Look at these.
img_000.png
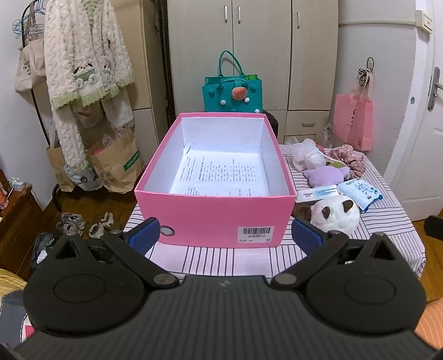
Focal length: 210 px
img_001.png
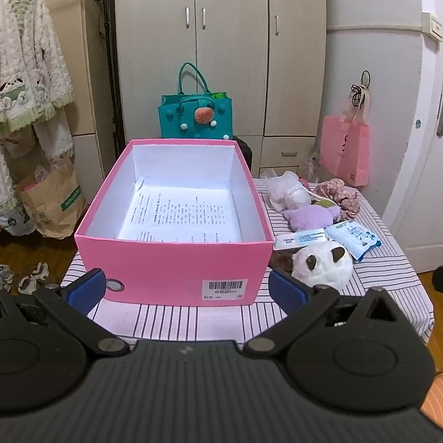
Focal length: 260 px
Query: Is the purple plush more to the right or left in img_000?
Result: right
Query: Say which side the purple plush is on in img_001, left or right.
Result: right
